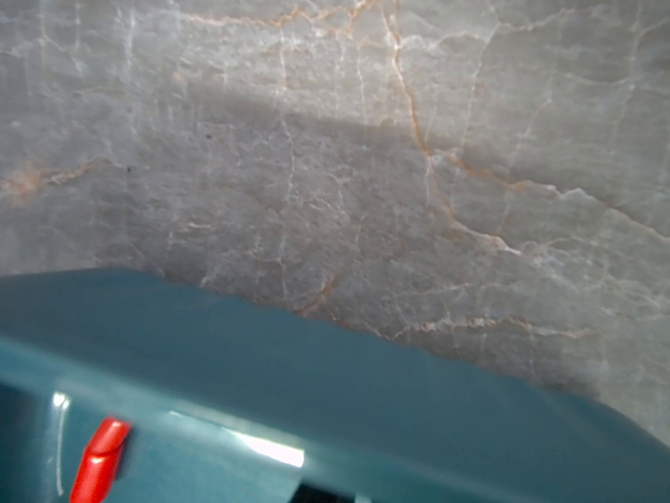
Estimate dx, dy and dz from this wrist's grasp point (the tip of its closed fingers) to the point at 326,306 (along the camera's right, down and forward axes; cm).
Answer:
(-1.2, -3.1, 0.4)

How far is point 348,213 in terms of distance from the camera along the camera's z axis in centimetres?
9.5

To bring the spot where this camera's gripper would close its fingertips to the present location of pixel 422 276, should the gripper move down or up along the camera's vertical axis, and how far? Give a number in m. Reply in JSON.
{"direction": "up", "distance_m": 0.041}

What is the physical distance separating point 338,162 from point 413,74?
35 millimetres

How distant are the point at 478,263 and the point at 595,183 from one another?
42 millimetres

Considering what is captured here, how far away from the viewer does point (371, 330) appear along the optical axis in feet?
0.323

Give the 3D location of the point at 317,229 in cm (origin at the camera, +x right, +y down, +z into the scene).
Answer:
(-0.6, -0.7, 9.8)

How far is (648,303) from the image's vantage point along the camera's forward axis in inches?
3.20

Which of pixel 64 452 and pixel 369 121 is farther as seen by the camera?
pixel 64 452

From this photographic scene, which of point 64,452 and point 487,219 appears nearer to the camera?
point 487,219

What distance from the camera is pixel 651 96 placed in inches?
2.96

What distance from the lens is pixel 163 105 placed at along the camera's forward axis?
10.3cm

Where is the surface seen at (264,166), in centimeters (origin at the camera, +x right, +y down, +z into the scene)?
(-2.4, -2.7, 9.9)

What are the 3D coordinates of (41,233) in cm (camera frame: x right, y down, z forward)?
(-11.0, -0.7, 11.7)

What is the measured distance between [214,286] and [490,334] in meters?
0.098

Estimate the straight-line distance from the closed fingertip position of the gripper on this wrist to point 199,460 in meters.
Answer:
0.067

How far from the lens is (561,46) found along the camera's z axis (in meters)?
0.078

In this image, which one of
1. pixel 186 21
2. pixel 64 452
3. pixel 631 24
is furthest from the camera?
pixel 64 452

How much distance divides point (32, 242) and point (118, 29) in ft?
0.264

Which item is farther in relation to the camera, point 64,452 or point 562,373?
point 64,452

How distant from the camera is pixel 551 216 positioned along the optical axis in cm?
8.4

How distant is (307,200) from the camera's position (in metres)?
0.097

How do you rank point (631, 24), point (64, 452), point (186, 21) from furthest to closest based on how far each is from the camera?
point (64, 452) > point (186, 21) > point (631, 24)

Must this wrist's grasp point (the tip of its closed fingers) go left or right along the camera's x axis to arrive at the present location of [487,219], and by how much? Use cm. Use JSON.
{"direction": "right", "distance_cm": 4.0}

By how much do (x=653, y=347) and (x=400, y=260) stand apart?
0.085 metres

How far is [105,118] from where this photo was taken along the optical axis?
107 millimetres

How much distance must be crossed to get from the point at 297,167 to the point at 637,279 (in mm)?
114
